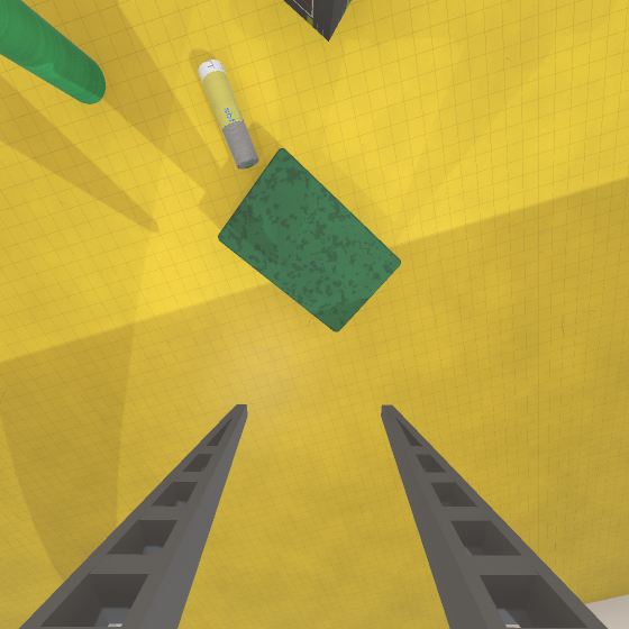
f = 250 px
Estimate, in the real 3D scene, the distance from the cylinder near (48, 53) to the battery near (228, 114).
7.8 cm
Quick one: depth of the battery near (228, 114)?
14.0 cm
Which is further into the scene, pixel (54, 100) or the cylinder near (48, 53)?
pixel (54, 100)
The sponge near (308, 243) or pixel (189, 361): which one is nearer the camera?
the sponge near (308, 243)
Depth ordering question: pixel (220, 577) in front of pixel (410, 142) relative to the camera?
no
distance camera pixel (419, 192)
17.1 cm
camera to pixel (137, 276) distance pls
17.9 cm
What's the depth to pixel (382, 32)?
14.4 cm
